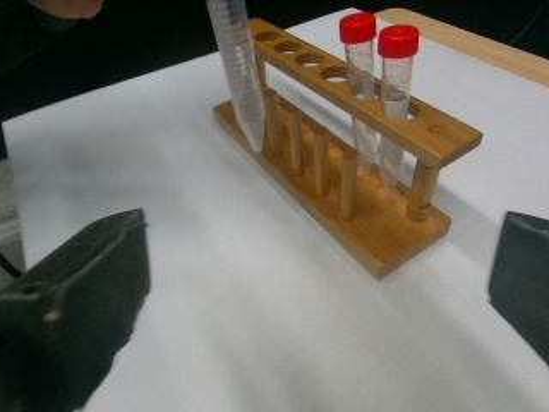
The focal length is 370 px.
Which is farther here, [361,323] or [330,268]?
[330,268]

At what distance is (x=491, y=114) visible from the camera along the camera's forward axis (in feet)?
1.166

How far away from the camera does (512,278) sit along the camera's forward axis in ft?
0.256

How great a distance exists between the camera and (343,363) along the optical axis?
8.17 inches

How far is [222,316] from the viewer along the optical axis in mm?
234

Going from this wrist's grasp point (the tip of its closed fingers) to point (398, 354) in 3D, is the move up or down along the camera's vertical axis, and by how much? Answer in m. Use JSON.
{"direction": "down", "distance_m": 0.077}

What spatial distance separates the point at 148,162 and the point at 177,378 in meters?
0.208

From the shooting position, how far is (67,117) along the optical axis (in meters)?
0.422

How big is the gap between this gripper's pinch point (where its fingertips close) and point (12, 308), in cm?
7.6

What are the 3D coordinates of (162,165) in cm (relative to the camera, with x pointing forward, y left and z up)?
(34.7, 10.4, 3.7)

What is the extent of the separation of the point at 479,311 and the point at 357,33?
0.178 m

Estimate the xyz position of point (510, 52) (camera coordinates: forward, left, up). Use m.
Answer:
(0.478, -0.308, 0.201)

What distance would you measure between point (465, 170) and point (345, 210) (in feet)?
0.417

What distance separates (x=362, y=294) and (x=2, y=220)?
1.363m

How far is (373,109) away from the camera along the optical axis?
228 mm

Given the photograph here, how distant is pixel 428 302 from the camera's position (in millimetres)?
228

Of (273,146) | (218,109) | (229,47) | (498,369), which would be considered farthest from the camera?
(218,109)

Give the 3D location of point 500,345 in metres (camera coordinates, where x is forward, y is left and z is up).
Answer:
(0.206, -0.127, -0.079)

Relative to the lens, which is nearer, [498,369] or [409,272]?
[498,369]

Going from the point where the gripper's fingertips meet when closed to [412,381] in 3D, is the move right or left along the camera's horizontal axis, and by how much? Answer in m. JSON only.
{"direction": "right", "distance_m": 0.063}

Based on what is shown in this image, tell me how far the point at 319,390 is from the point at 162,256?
0.143 m

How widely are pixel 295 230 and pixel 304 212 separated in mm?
20

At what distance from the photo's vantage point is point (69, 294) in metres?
0.059

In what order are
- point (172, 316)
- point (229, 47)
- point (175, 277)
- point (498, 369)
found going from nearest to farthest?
point (229, 47) < point (498, 369) < point (172, 316) < point (175, 277)

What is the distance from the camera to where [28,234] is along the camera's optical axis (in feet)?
0.977

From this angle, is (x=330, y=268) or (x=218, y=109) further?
(x=218, y=109)

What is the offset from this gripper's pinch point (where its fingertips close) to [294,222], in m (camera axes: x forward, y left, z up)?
(0.172, -0.004, -0.006)
